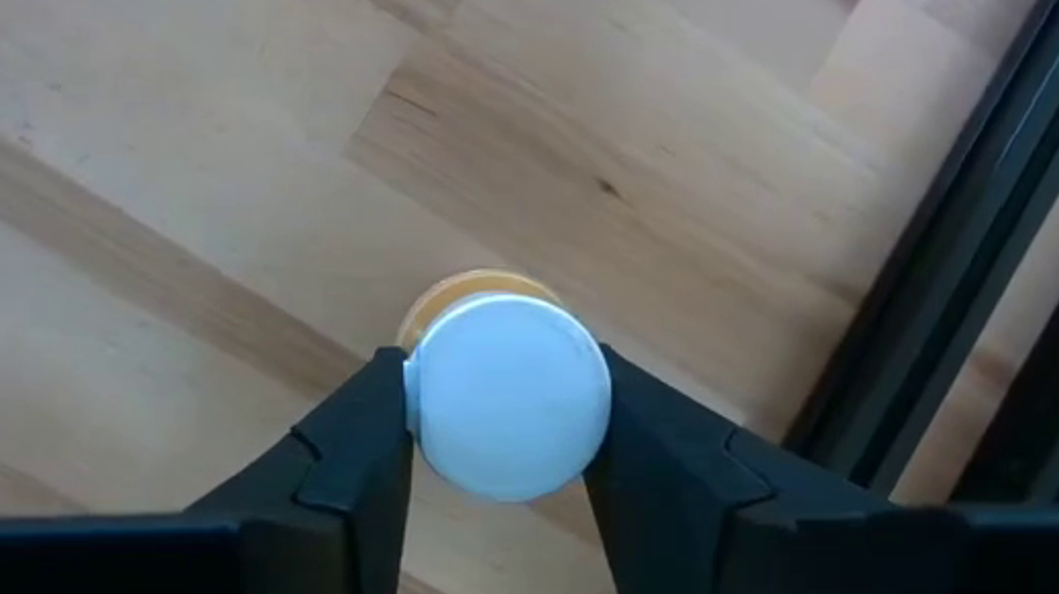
**Range to the white cap at pixel (504,375)?**
3 inches

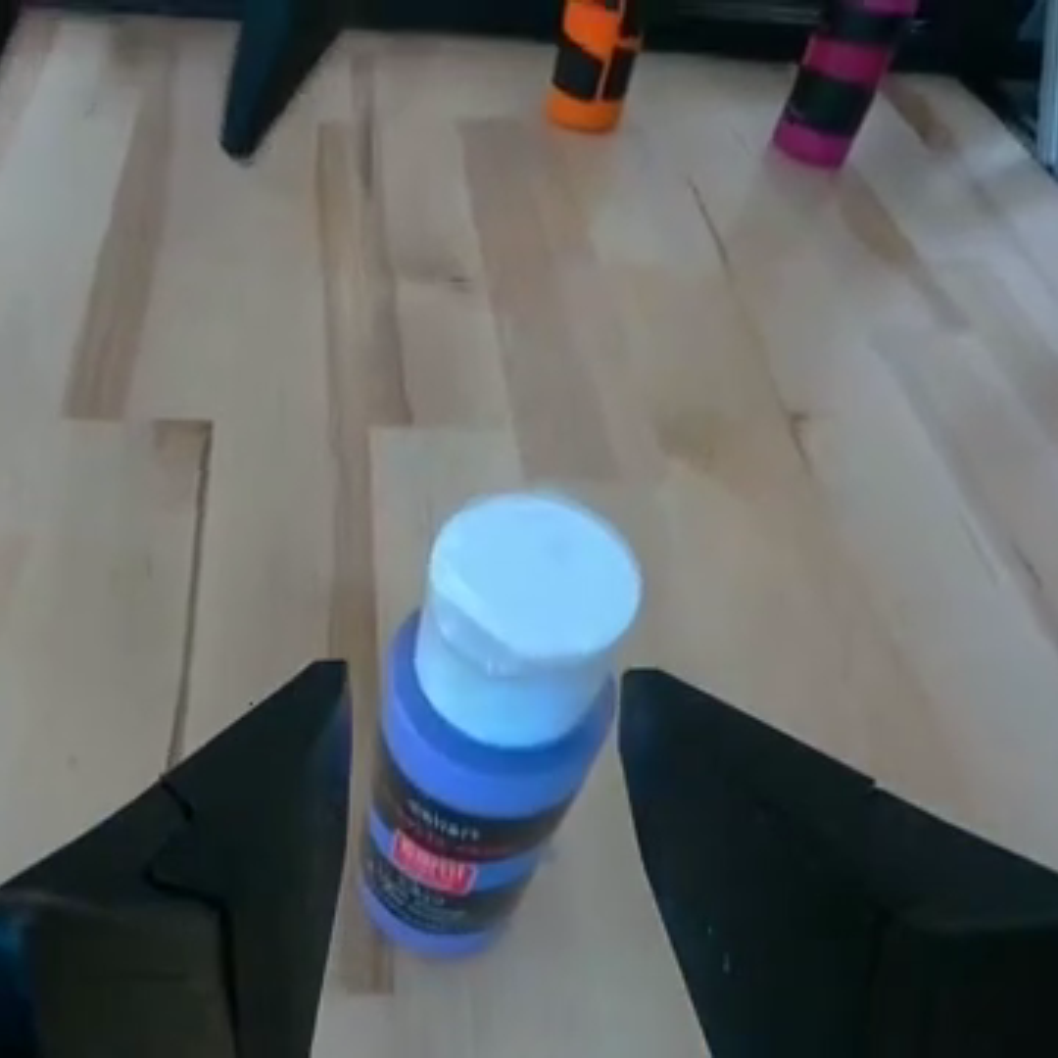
**Range to the white cap at pixel (533,577)?**
5 inches

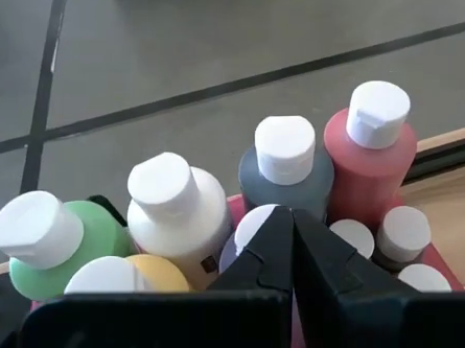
**Range to the white cap at pixel (37,227)?**
5 inches

